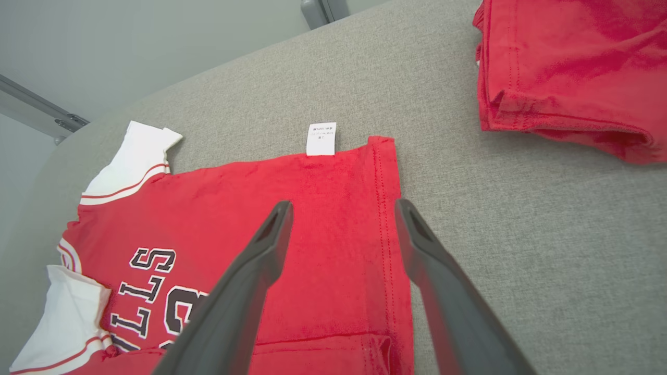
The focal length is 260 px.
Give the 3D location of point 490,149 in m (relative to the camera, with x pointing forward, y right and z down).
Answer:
(0.194, 0.121, -0.028)

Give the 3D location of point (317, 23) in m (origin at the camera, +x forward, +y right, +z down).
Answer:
(0.667, -0.038, -0.428)

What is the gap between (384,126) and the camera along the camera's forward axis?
0.23 metres

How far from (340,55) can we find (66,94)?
108.6 centimetres

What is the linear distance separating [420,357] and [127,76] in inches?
41.71

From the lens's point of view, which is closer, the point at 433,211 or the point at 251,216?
the point at 433,211

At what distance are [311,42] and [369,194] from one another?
243 millimetres

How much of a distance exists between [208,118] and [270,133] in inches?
4.33

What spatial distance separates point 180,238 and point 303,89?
20.4cm

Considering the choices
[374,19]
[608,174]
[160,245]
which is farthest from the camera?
[374,19]

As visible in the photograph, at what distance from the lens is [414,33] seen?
27.1 centimetres

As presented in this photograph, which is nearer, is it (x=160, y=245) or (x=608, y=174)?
(x=608, y=174)

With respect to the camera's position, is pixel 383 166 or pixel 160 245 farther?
pixel 160 245

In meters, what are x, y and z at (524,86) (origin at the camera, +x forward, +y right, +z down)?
(0.165, 0.127, -0.066)

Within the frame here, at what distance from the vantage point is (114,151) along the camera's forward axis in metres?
0.38

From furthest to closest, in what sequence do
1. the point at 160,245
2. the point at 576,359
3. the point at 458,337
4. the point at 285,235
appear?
1. the point at 160,245
2. the point at 576,359
3. the point at 285,235
4. the point at 458,337

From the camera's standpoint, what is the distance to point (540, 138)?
18.5 centimetres

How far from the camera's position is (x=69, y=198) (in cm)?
37.8

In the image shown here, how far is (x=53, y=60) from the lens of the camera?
2.368 ft

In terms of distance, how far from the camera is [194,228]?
0.840 feet

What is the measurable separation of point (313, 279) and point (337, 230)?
0.137ft

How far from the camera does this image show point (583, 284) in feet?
0.49

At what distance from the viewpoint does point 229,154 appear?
0.28m
